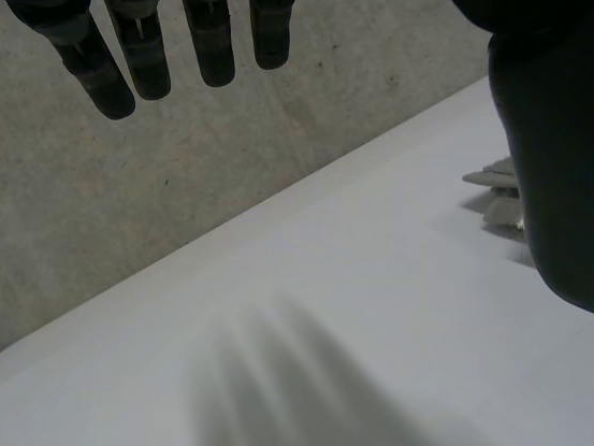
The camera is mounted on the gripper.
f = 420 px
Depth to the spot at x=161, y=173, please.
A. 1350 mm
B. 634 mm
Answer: B.
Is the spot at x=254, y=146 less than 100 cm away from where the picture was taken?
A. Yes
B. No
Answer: A.
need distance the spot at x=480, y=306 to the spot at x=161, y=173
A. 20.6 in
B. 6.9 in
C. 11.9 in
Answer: A.
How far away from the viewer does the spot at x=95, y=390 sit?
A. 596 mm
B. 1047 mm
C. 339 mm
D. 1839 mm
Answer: C.
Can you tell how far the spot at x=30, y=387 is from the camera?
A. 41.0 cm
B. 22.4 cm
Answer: A.
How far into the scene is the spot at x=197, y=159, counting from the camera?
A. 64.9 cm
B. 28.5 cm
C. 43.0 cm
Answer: A.
